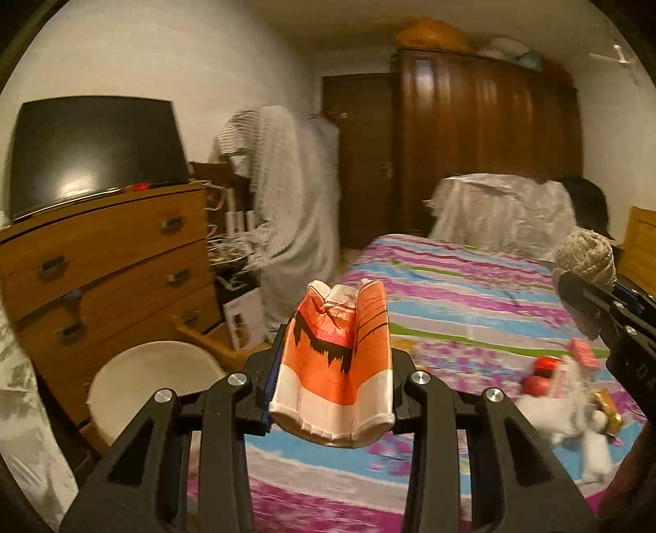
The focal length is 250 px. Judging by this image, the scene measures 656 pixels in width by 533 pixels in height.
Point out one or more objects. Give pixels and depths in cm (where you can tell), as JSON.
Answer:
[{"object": "white bucket", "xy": [152, 386], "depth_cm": 33.4}, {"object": "covered chair", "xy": [504, 213], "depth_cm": 127.0}, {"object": "gold wrapper", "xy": [607, 410]}, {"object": "dark TV", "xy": [94, 152]}, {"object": "dark wardrobe", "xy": [488, 140], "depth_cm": 154.1}, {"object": "crushed orange-and-white paper cup", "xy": [336, 361], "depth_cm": 9.4}]

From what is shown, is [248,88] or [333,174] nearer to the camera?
[248,88]

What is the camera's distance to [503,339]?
43.5 cm

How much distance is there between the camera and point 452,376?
1.138 feet

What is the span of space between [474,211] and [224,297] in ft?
4.721

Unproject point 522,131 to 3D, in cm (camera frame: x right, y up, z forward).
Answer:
(159.0, 117.2, 139.5)

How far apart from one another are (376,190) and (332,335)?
8.155 feet

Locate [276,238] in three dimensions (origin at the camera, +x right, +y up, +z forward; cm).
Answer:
(-26.8, 16.7, 121.6)

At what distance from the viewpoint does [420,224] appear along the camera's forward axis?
76.60 inches

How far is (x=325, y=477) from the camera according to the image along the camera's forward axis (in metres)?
0.194

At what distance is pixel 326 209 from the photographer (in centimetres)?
169.7

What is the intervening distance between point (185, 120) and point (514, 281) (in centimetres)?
164.0

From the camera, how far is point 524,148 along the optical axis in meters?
1.436

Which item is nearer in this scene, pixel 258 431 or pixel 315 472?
pixel 258 431

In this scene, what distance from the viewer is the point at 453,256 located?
0.971 metres

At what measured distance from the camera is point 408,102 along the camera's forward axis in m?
1.661

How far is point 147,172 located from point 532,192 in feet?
7.196

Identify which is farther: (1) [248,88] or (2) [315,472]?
(1) [248,88]
